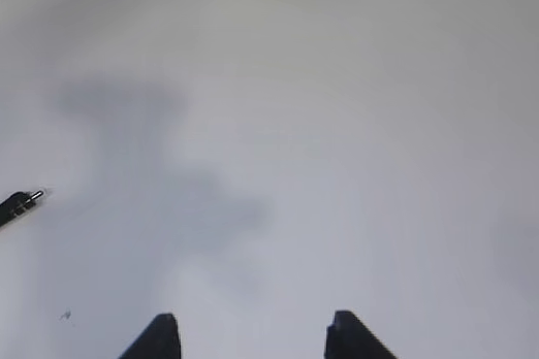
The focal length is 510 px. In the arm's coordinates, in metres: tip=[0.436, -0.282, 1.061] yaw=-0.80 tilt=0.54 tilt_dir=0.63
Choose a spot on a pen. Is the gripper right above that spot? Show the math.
Pen: pixel (21, 201)
Spot straight below the gripper: (215, 290)
Error right in the picture: about -0.146 m
Error up in the picture: about 0.069 m
Picture right, in the arm's axes = (cos(yaw), sin(yaw)) = (cos(-0.80), sin(-0.80)) = (0.697, -0.717)
Picture up, in the arm's axes = (-sin(yaw), cos(yaw)) = (0.717, 0.697)
Move = error right * picture right + error up * picture up = -0.146 * (0.697, -0.717) + 0.069 * (0.717, 0.697) = (-0.052, 0.153) m
New position = tip + move = (0.436, -0.282) + (-0.052, 0.153) = (0.384, -0.129) m
Distance to move = sqrt((-0.052)^2 + 0.153^2) = 0.162 m
Lined up (within 0.02 m)? 0.162 >= 0.02, so no
